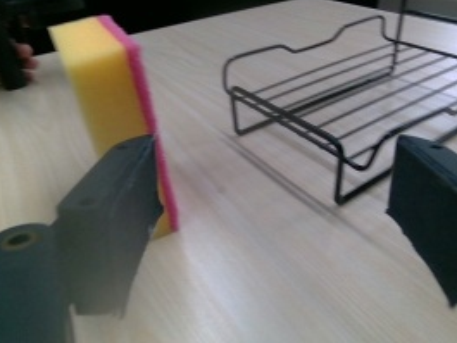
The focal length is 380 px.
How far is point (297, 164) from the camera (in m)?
0.261
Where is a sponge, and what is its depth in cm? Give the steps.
Position in the image: (102, 93)
Edges: (91, 137), (153, 113)
Size in pixels = sqrt((153 - 91)^2 + (137 - 113)^2) = 66 px
Physical size ≈ 2.8 cm
Depth = focal length * physical size / size in pixels = 380 * 2.8 / 66 = 16.1 cm
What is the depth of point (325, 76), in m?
0.386
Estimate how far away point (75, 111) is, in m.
0.357
